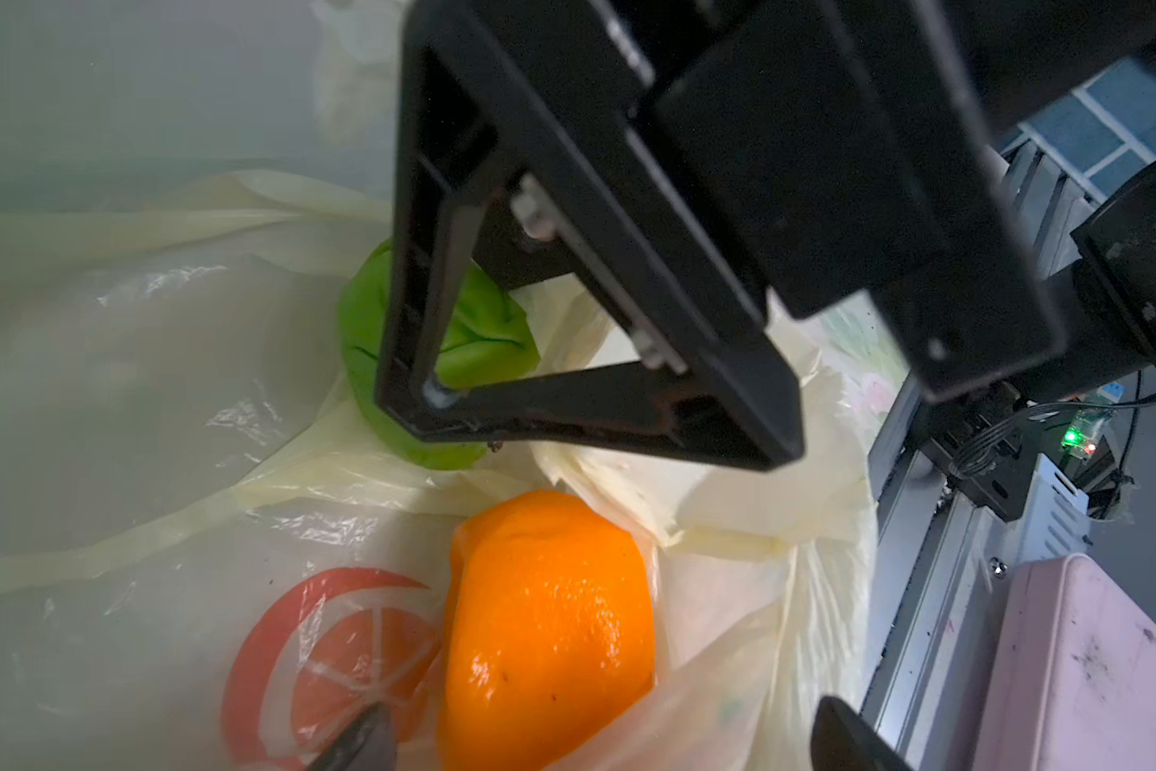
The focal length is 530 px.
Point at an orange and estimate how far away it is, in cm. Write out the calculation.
Location: (552, 628)
Edges: (446, 640), (654, 656)
Size in the image = sqrt((654 - 446)^2 + (656 - 640)^2) = 209 px
Physical size: about 5.5 cm
Depth = focal length * physical size / size in the image = 530 * 5.5 / 209 = 13.9 cm
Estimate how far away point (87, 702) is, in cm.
13.8
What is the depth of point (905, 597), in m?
0.25
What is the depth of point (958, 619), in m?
0.25
